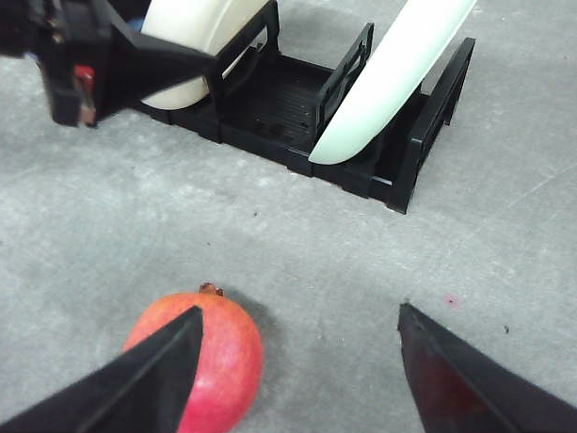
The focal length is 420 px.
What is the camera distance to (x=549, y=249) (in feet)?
0.98

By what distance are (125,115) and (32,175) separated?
97 mm

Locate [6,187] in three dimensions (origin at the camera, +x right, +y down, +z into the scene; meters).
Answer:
(-0.242, -0.025, 0.374)

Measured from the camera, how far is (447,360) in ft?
0.30

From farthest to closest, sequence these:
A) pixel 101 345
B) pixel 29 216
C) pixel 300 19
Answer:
pixel 300 19
pixel 29 216
pixel 101 345

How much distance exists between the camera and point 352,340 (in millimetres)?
277

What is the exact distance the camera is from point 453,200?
1.080ft

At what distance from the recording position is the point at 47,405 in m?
0.08

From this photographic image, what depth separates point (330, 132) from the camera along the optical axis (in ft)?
0.79

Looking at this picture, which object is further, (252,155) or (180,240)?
(252,155)

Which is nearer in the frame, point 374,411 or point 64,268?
point 374,411

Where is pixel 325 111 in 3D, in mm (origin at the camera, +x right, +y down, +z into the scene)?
(27, -77, 313)

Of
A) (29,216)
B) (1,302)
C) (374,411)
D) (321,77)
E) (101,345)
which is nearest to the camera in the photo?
(374,411)

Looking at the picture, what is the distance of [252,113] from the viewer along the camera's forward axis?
39.5cm

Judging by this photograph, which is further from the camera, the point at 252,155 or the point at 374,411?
the point at 252,155

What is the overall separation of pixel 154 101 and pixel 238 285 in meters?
0.16

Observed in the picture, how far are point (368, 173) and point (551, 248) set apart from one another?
139 mm

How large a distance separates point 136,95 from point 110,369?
0.717 feet

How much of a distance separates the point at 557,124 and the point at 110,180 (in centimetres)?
38.8

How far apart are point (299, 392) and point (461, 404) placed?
7.60 inches

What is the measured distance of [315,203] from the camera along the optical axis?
340 mm

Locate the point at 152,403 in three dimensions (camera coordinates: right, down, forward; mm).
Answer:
(-29, 39, 91)

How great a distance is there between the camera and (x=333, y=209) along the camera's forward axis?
0.34m
